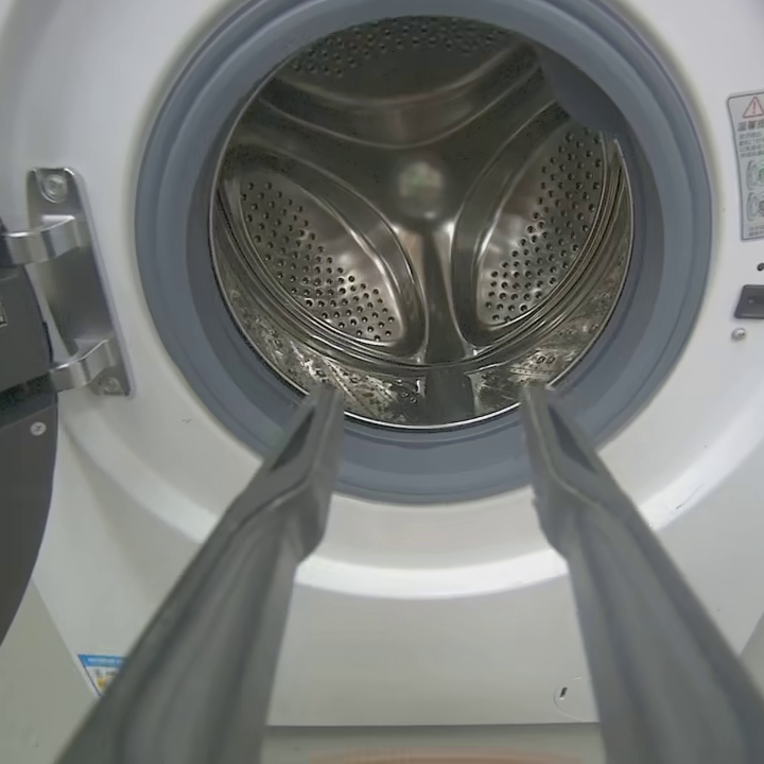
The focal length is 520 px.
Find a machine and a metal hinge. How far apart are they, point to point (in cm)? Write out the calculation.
Machine: at (145, 213), depth ≈ 29.2 cm
Metal hinge: at (51, 247), depth ≈ 27.6 cm
Difference across the image ≈ 4.9 cm
Depth difference = 29.2 - 27.6 = 1.6 cm
Straight-line distance = sqrt(difference across the image^2 + depth difference^2) = sqrt(4.9^2 + 1.6^2) = 5.2 cm
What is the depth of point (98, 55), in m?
0.256
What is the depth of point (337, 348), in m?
0.767
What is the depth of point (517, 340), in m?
0.770
